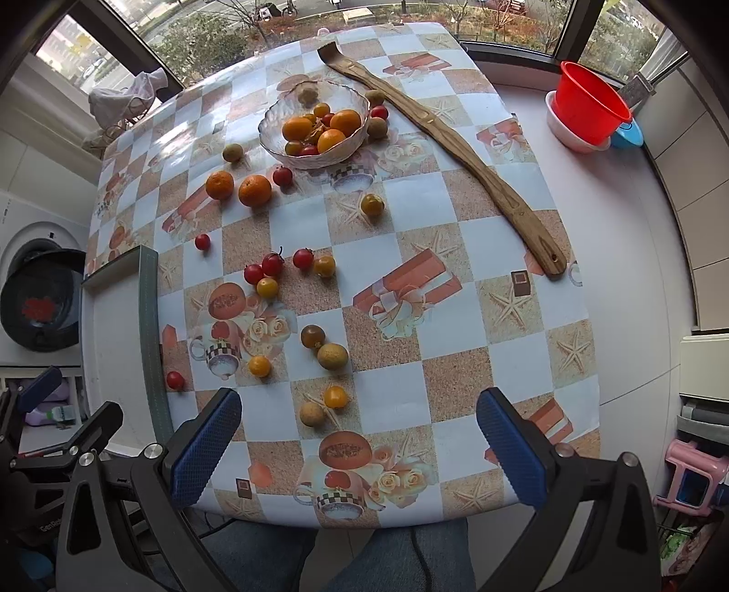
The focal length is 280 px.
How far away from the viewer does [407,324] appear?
26.1 centimetres

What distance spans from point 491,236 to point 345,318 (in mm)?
172

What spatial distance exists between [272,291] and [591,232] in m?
1.098

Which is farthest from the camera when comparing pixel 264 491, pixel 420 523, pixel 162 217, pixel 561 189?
pixel 561 189

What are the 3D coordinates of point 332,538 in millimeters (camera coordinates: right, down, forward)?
(-90, 817, 757)

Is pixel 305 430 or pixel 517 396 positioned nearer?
pixel 517 396

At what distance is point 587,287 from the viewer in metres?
0.726

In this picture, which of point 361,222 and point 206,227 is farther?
point 206,227

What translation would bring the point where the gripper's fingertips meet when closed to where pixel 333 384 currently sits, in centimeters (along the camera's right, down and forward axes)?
(-2.4, 3.5, 13.7)

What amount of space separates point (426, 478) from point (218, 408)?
0.757 ft

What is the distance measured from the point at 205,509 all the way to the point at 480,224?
1.603 ft

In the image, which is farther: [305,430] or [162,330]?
[162,330]

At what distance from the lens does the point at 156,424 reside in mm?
256

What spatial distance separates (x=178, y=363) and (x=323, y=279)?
8.43 inches

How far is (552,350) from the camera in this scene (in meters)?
0.232

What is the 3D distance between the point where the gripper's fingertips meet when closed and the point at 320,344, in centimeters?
13.6

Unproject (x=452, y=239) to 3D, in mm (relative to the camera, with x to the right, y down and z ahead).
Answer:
(95, -72, 263)

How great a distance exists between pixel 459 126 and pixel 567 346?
28.2cm

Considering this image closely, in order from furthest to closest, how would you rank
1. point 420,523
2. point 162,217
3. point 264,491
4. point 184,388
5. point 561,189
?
point 561,189, point 162,217, point 184,388, point 264,491, point 420,523

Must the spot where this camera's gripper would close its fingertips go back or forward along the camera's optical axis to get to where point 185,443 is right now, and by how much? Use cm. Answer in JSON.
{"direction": "back", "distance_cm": 6.1}

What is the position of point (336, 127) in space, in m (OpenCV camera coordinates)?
(-0.023, -0.206, 0.265)

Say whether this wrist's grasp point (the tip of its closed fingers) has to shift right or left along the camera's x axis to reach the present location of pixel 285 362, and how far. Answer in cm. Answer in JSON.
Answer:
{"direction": "left", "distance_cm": 7.4}

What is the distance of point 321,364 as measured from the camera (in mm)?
250

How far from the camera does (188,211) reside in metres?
0.318

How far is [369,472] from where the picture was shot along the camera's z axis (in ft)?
0.813

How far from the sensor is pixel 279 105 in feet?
0.865

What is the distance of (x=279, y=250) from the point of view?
28.9cm
